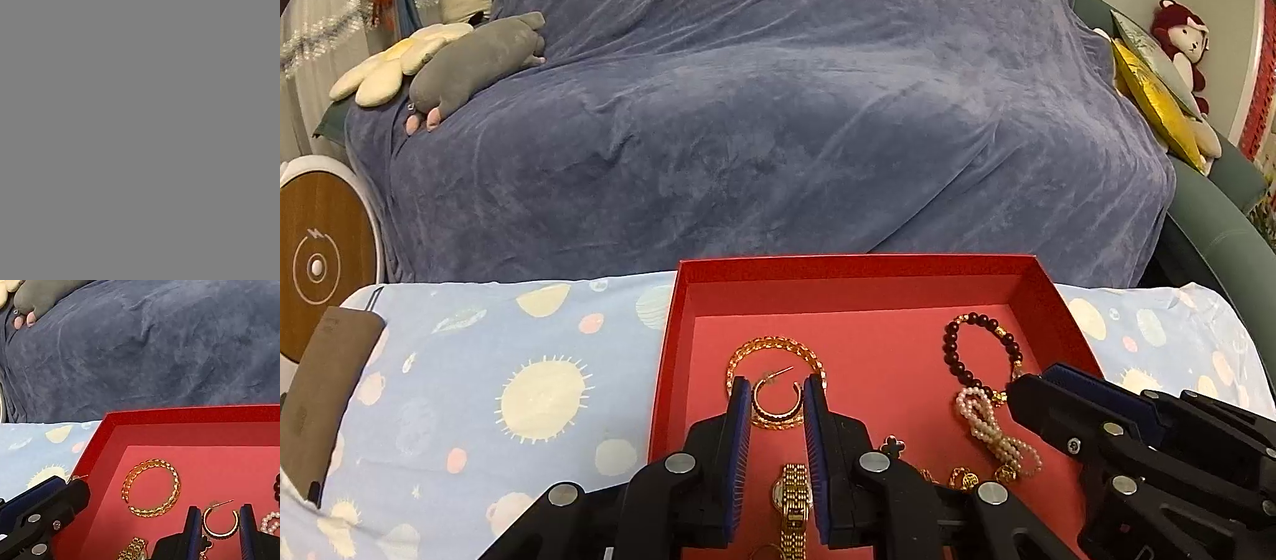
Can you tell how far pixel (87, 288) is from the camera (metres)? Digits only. 1.028
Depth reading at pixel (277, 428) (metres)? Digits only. 0.213
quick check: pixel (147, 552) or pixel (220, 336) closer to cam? pixel (147, 552)
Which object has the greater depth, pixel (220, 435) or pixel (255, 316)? pixel (255, 316)
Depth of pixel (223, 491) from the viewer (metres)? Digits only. 0.221
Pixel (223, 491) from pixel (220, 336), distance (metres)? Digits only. 0.497
